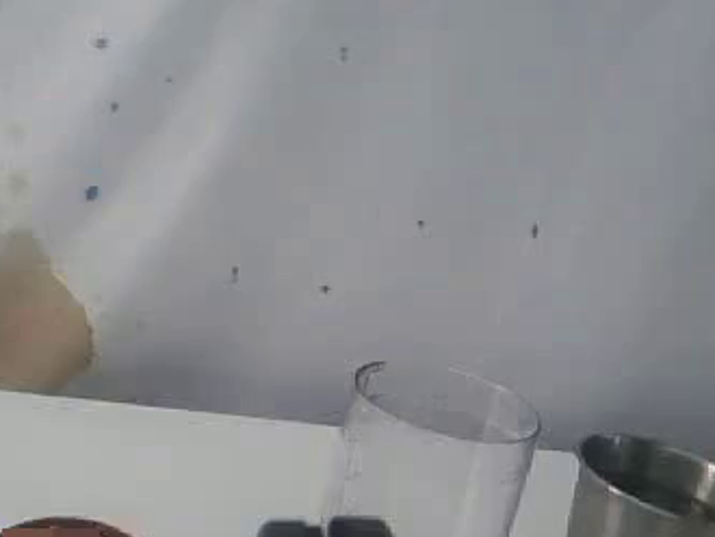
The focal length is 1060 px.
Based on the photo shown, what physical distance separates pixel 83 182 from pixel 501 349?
0.354 metres

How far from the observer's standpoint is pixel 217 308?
795 mm

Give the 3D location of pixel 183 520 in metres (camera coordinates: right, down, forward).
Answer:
(-0.102, 0.148, 0.618)

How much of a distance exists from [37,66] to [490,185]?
0.340 metres

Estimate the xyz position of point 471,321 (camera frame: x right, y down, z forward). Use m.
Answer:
(0.090, 0.042, 0.850)

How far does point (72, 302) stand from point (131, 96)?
15.5cm

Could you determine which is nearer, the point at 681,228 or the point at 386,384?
the point at 386,384

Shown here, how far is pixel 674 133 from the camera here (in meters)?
0.836

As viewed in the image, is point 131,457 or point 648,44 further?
point 648,44

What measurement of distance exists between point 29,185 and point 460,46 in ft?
1.055

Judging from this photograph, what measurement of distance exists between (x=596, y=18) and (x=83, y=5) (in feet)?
1.202

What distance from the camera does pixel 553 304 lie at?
0.861m

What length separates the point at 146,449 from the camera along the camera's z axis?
69.8cm

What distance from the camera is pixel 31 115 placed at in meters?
0.727

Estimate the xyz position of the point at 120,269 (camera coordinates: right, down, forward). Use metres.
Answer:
(-0.173, 0.001, 0.768)

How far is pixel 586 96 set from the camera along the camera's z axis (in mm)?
811

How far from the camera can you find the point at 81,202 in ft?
2.459

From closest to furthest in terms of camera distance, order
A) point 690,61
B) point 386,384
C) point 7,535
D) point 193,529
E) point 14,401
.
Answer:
point 7,535 < point 386,384 < point 193,529 < point 14,401 < point 690,61

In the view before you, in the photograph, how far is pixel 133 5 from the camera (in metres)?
0.717

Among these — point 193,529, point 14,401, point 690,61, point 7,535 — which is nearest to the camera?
point 7,535

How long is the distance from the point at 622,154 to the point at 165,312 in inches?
14.51

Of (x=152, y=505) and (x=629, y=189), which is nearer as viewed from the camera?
(x=152, y=505)

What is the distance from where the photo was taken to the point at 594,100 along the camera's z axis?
0.814 metres
